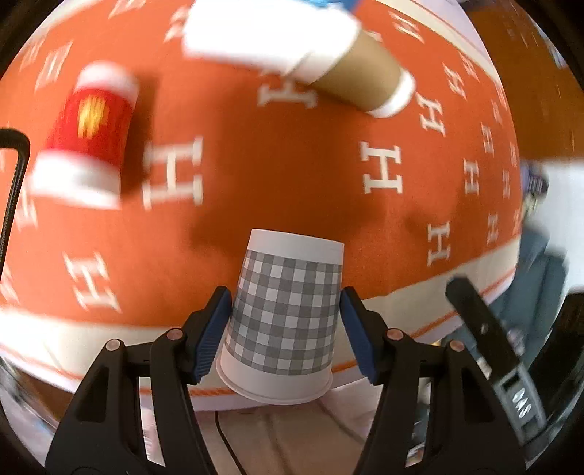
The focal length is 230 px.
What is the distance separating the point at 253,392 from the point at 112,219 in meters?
0.148

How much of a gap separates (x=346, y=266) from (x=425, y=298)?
5.08 inches

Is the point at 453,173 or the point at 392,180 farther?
the point at 453,173

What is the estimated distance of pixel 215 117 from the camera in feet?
0.463

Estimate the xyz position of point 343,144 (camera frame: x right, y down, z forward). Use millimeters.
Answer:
(46, -70, 169)

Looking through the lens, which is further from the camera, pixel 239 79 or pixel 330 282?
pixel 239 79

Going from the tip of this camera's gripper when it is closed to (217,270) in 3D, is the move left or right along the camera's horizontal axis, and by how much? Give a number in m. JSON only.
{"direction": "left", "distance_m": 0.050}

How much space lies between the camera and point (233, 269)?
15.8 centimetres

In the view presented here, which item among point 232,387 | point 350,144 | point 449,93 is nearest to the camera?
point 232,387

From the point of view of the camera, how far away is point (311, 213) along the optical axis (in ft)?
0.554

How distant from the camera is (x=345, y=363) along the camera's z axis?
198mm

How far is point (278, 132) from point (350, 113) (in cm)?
6.8

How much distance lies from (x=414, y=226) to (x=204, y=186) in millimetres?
193

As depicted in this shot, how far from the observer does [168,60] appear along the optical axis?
0.123m

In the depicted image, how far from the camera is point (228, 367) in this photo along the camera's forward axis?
98 millimetres

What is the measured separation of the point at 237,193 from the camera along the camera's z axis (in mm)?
153

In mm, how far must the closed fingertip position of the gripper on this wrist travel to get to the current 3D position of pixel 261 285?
33

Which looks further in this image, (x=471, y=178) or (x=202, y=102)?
(x=471, y=178)

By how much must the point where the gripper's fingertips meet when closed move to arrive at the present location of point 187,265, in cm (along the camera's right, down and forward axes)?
(-7.1, -1.0, 1.8)

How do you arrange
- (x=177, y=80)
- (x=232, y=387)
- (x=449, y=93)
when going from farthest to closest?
(x=449, y=93) → (x=177, y=80) → (x=232, y=387)

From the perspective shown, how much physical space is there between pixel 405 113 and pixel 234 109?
16.5 cm

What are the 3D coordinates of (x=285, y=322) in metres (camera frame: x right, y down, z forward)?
(0.000, 0.041, 0.095)

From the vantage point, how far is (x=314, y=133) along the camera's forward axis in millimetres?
162

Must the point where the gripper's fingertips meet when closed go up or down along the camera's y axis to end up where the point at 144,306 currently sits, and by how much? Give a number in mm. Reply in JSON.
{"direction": "down", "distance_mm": 24}

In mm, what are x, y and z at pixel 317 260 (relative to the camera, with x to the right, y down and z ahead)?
(14, 14, 102)

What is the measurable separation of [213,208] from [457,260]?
0.292 meters

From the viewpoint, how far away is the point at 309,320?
0.097 m
